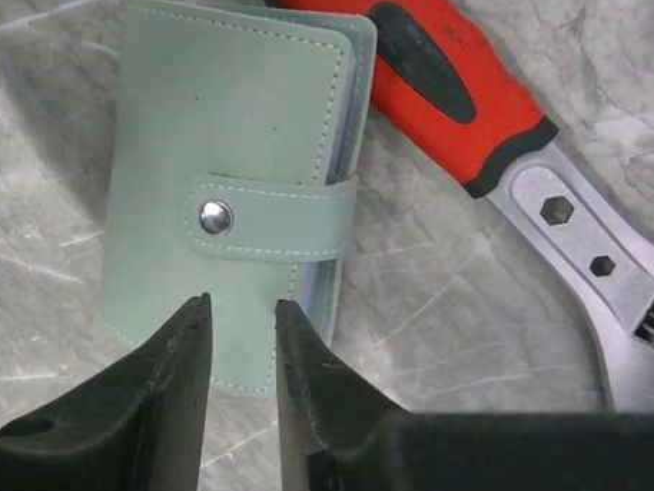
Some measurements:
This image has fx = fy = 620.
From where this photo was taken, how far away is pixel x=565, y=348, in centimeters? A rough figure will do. Roughly 20cm.
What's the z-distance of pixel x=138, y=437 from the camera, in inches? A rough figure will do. Roughly 3in.
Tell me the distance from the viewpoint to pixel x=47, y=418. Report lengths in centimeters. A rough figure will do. Roughly 8cm.
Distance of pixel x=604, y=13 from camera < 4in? No.
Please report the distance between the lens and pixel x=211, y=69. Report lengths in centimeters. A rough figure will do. Roughly 16cm.
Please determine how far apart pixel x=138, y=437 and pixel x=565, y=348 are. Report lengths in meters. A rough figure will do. Roughly 0.16m.
